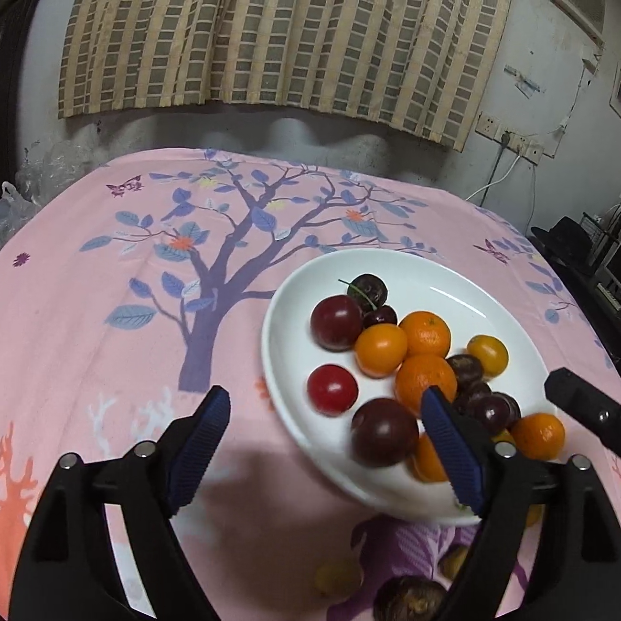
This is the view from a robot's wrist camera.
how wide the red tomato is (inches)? 1.2
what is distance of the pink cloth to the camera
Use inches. 8.6
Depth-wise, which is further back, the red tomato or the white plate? white plate
